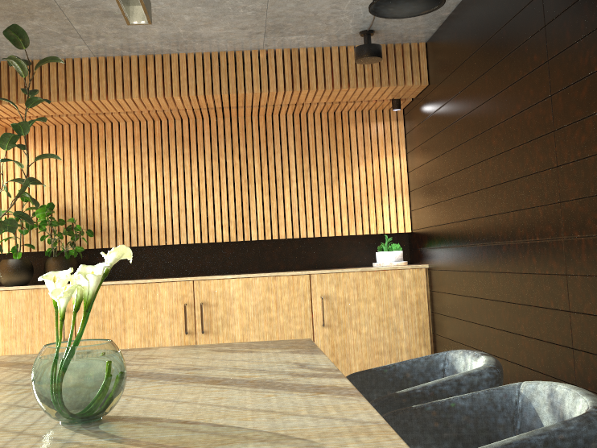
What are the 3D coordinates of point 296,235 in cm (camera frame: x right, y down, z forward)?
(-3, 13, 812)

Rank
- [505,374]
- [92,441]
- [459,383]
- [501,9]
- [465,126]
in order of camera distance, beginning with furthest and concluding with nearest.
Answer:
[465,126], [505,374], [501,9], [459,383], [92,441]

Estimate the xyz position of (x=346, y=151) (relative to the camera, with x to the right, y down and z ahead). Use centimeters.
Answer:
(55, -83, 822)

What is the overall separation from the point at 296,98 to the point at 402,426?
524 centimetres

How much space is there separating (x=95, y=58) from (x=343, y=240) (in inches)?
135

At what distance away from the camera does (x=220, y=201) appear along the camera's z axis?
319 inches

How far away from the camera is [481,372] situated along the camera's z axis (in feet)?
9.65

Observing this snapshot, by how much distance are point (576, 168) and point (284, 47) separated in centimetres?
362

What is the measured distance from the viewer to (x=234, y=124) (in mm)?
8130

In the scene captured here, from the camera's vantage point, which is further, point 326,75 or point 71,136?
point 71,136

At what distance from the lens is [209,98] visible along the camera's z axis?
7149mm

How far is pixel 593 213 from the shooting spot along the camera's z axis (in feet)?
13.3

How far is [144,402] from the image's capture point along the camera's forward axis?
2.47 metres

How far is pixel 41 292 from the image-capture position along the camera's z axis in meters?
7.27

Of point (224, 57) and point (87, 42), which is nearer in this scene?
point (87, 42)

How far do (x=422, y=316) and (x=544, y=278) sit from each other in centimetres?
291

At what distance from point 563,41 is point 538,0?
1.49 ft

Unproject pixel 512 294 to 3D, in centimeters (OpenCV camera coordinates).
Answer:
(155, 51, 532)

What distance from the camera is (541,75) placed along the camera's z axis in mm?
4588

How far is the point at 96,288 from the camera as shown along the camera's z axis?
221 cm

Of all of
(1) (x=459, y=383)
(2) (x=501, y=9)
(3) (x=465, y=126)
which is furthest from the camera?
(3) (x=465, y=126)

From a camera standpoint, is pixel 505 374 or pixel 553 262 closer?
pixel 553 262

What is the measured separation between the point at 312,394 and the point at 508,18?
3582 mm
